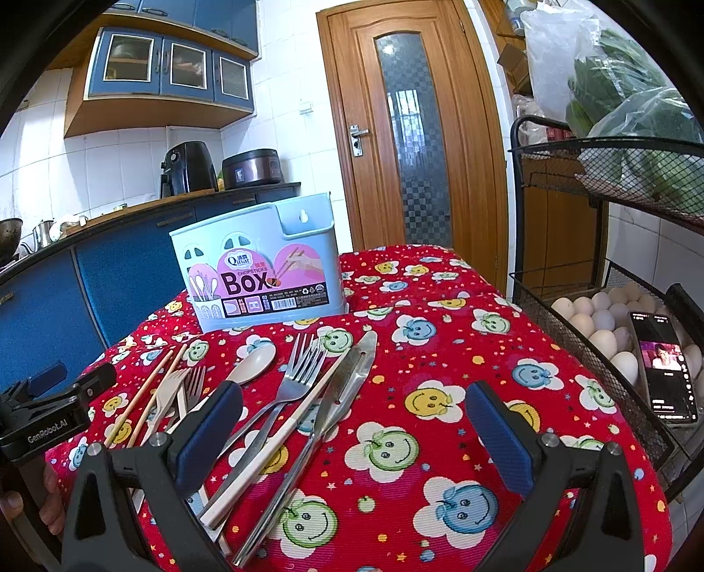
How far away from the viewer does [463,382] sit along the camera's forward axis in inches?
6.46

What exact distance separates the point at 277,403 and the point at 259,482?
0.067 meters

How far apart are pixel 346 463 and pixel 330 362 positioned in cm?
10.1

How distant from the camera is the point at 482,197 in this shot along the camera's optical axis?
119.3 centimetres

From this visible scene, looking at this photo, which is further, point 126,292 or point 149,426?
point 126,292

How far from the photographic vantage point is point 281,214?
29.9 centimetres

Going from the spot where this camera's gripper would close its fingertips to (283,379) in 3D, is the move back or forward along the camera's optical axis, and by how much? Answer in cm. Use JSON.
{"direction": "forward", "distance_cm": 7.7}

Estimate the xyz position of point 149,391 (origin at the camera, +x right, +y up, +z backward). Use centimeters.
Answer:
(-20.2, -8.5, -20.2)

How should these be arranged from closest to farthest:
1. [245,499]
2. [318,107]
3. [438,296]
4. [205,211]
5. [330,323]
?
[245,499]
[330,323]
[438,296]
[205,211]
[318,107]

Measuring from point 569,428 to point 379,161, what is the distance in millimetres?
1425

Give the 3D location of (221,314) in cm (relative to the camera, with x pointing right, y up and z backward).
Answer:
(-15.3, -1.1, -28.8)

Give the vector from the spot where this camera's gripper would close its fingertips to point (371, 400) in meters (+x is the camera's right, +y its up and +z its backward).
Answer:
(0.011, -0.026, -0.040)

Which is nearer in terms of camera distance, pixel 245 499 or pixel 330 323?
pixel 245 499

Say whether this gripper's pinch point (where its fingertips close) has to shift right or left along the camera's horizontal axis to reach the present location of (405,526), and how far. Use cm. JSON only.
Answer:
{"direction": "right", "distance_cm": 2.2}

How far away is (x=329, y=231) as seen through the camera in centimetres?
26.0

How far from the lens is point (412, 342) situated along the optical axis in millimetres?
225

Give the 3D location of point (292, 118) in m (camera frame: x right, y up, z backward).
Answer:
(-0.347, 1.079, -1.257)

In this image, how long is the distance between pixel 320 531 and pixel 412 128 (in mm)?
1494

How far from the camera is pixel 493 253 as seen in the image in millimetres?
1293

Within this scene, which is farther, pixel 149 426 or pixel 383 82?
pixel 383 82

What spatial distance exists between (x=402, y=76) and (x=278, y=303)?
1444 mm

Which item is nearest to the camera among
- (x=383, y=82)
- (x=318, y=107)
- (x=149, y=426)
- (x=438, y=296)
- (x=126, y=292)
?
(x=149, y=426)

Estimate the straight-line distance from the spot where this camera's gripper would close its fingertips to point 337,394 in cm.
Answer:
6.0

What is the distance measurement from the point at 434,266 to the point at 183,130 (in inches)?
63.17

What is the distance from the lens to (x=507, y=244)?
1247mm

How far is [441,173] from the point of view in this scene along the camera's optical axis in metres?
1.217

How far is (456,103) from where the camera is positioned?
1.007 metres
